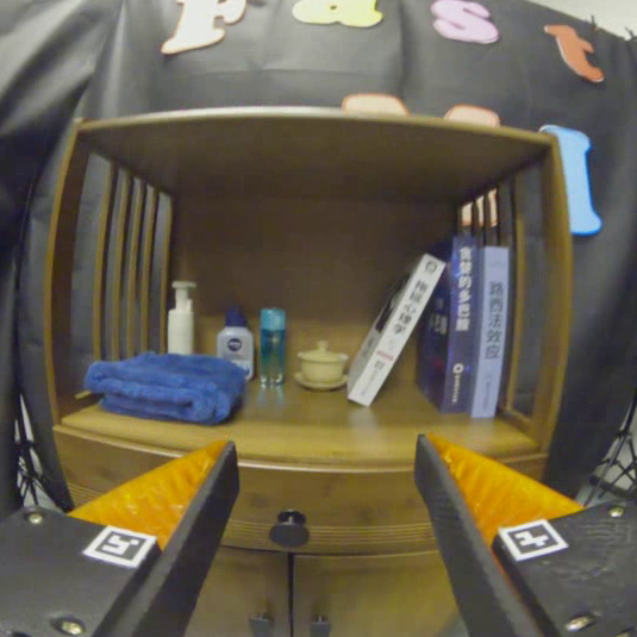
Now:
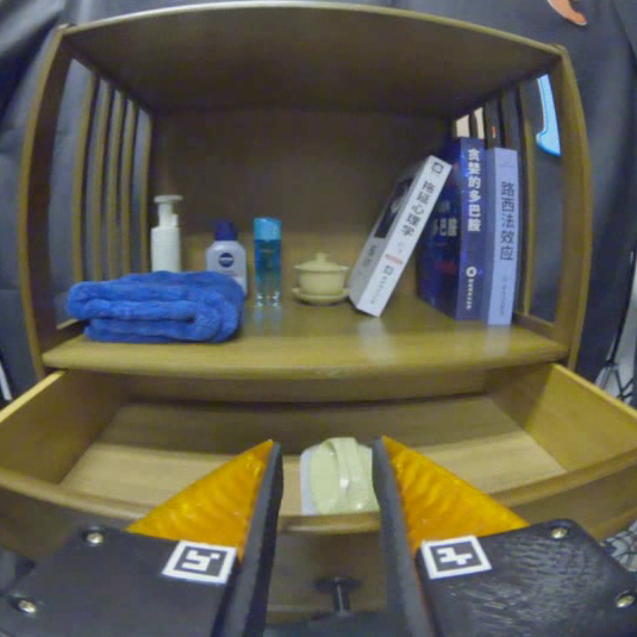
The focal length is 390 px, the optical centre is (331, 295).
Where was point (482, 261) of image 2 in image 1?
[469, 358]
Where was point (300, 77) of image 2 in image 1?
[306, 172]
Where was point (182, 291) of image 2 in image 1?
[184, 379]
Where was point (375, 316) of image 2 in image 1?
[366, 406]
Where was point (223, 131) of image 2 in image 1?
[240, 216]
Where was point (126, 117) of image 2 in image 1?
[146, 202]
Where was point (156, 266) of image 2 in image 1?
[171, 344]
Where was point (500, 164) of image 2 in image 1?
[490, 264]
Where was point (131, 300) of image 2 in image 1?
[139, 383]
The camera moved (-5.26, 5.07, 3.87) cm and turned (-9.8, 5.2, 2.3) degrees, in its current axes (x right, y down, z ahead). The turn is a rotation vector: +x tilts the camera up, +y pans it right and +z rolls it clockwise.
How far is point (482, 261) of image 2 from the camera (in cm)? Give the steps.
Same point in image 1: (469, 358)
Lens distortion: too large to triangulate
Estimated depth: about 47.1 cm
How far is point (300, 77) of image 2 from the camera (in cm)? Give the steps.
Same point in image 1: (306, 172)
Lens distortion: too large to triangulate
Estimated depth: about 46.7 cm
